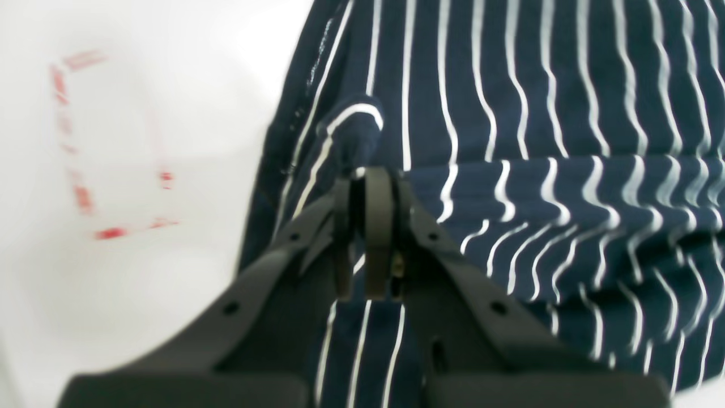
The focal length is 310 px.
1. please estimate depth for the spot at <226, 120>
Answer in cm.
Roughly 25.8 cm from the viewpoint.
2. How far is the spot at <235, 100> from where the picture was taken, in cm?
25.8 cm, roughly.
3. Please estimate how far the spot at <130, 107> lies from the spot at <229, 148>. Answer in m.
My estimate is 0.100 m.
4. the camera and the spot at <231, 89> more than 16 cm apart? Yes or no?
yes
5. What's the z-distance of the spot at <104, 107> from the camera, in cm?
Somewhere near 26.9 cm.
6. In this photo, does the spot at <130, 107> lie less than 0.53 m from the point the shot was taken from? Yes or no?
yes
